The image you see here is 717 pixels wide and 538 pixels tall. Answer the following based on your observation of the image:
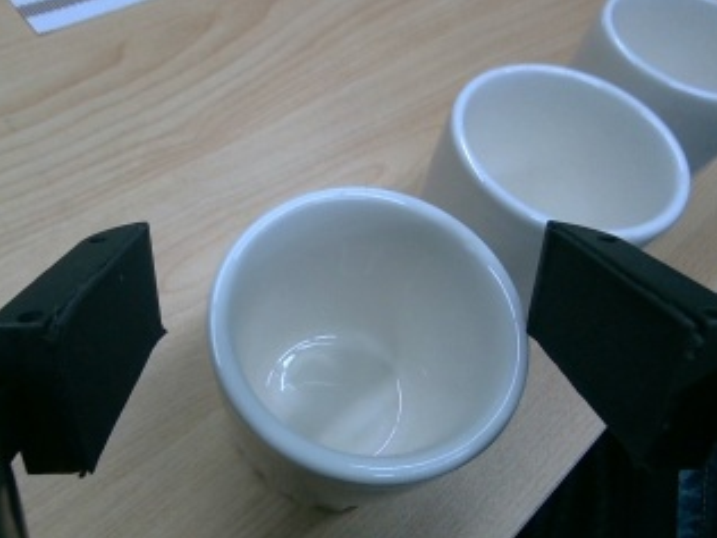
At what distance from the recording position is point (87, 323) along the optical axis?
0.237 ft

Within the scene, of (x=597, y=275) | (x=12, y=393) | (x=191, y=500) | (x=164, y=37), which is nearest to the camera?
(x=12, y=393)

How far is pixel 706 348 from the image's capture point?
7.0 centimetres

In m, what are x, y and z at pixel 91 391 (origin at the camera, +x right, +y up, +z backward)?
(-0.041, -0.019, -0.073)

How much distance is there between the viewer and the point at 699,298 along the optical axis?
7.5 cm

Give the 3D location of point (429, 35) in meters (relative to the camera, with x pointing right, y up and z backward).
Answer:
(0.038, 0.126, -0.269)

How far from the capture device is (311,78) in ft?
0.777

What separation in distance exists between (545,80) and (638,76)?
0.127 feet

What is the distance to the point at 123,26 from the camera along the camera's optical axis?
0.236 meters

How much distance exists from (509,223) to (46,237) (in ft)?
0.517

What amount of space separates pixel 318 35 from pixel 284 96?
0.168 ft

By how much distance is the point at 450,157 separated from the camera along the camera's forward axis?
0.132 m

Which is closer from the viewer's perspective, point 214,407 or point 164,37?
point 214,407

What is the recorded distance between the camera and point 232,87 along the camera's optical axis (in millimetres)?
225

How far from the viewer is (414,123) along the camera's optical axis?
23.2cm

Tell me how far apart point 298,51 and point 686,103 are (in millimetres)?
167

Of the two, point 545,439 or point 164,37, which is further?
point 164,37

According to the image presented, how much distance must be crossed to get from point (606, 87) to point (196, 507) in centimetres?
16.9

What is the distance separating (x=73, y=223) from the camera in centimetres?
17.5

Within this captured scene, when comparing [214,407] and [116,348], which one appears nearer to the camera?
[116,348]

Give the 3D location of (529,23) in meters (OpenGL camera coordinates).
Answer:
(0.097, 0.139, -0.289)

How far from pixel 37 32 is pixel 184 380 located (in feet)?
0.632

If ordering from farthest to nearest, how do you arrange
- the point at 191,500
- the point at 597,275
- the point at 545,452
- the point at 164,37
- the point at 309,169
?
1. the point at 164,37
2. the point at 309,169
3. the point at 545,452
4. the point at 191,500
5. the point at 597,275
